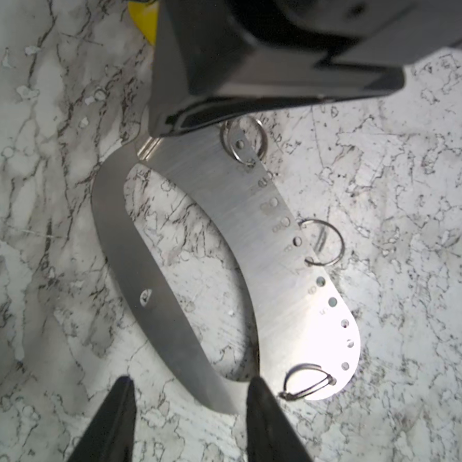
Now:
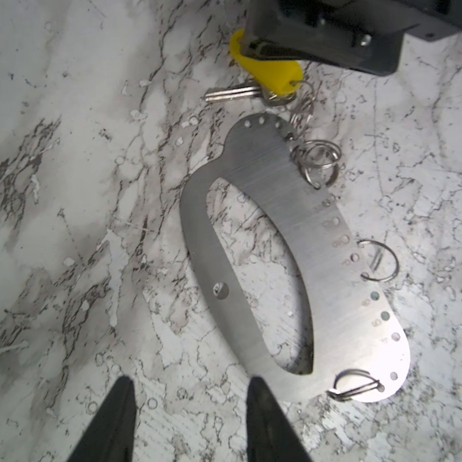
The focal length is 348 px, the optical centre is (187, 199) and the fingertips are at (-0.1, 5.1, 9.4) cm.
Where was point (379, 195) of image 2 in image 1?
[319, 167]
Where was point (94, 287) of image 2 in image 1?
out of view
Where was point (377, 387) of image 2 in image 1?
[329, 382]
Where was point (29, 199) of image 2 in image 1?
out of view
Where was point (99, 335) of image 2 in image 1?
[3, 373]
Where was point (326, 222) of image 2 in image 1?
[264, 204]
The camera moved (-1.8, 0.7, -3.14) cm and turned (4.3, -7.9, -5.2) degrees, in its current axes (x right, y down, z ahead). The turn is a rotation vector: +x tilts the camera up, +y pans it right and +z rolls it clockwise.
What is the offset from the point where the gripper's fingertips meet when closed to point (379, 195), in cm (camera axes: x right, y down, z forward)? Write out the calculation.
Same point in image 1: (319, 167)
Lens distortion: small, but non-square pixels can throw off triangulation
Estimated depth: about 19.7 cm
Right of the camera = (x - centre x) * depth / focal length = (379 - 187) * 19.7 / 348 = 10.9 cm
Down from the camera = (y - centre y) * depth / focal length = (195 - 199) * 19.7 / 348 = -0.2 cm
From the fingertips = (right, down, depth) - fingertips = (10.9, -0.2, 19.7) - (-0.1, 5.1, 9.4) = (11.0, -5.3, 10.3) cm
Between the fingers? no
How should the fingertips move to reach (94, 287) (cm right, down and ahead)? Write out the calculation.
Same point in image 1: out of view, so can't triangulate
Estimated depth: about 18.8 cm
Right of the camera: about -5.0 cm
Down from the camera: about 4.4 cm
From the fingertips = (right, down, depth) - fingertips = (-5.0, 4.4, 18.8) - (-0.1, 5.1, 9.4) = (-4.9, -0.7, 9.4) cm
Between the fingers? no
